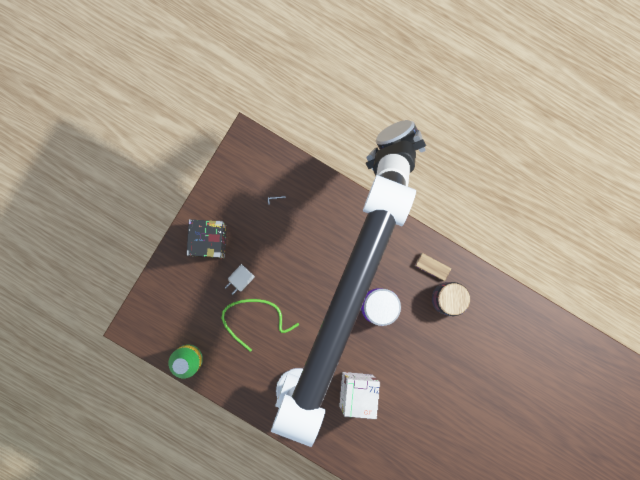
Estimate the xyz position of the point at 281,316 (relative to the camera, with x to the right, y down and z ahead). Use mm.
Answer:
(-80, 159, 2865)

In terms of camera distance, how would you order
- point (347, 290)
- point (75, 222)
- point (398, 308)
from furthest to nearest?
point (75, 222), point (398, 308), point (347, 290)

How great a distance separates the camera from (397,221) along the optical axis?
248.2 cm

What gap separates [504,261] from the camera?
3641mm

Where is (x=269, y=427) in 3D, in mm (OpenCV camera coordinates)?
(-105, 388, 2863)

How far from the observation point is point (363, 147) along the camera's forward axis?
143.17 inches

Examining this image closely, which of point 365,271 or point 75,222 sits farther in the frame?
point 75,222

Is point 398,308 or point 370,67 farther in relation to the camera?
point 370,67

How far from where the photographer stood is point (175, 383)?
360.5 centimetres

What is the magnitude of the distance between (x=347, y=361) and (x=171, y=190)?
94.9 centimetres

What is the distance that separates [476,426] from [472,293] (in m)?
0.277

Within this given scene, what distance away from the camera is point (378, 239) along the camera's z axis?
246.4 cm

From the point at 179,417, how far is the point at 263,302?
847 mm

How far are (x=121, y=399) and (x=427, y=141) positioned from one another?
1048 mm

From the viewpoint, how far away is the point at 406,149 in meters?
2.618

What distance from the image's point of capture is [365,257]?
245.9cm

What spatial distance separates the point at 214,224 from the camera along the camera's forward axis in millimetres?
2655
